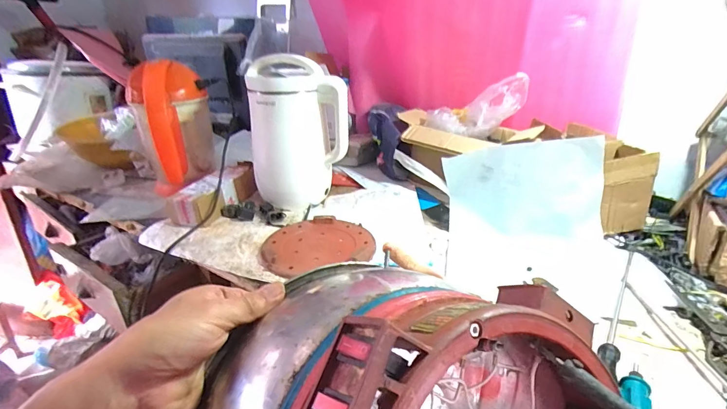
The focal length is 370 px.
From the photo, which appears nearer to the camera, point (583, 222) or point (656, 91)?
point (583, 222)

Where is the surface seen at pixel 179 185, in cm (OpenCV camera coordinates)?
(-41.7, -4.4, 83.8)

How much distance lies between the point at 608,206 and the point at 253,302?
24.52 inches

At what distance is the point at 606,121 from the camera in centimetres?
81.3

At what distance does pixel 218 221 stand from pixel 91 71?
102.1 centimetres

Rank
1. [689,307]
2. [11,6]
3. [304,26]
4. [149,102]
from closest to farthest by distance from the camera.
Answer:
[689,307] < [149,102] < [304,26] < [11,6]

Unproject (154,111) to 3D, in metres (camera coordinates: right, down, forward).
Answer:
(-0.431, -0.192, 0.764)

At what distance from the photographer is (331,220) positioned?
2.392 ft

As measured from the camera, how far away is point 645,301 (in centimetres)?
52.4

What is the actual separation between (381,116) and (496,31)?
1.004 ft

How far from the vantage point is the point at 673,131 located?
2.518 ft

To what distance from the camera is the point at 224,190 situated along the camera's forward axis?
0.777 meters

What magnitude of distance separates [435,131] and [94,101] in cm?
125.5

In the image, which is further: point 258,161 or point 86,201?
point 86,201

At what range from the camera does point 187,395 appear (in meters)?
0.250

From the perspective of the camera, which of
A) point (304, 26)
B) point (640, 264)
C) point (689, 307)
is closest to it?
point (689, 307)

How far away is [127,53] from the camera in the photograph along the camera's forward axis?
1.446 meters

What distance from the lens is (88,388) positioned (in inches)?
8.44

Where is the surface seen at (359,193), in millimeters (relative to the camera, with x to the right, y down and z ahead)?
(-8, -27, 858)

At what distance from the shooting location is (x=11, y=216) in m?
1.268

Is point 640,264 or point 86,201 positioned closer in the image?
point 640,264

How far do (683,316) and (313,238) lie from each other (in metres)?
0.573

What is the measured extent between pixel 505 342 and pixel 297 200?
0.616m
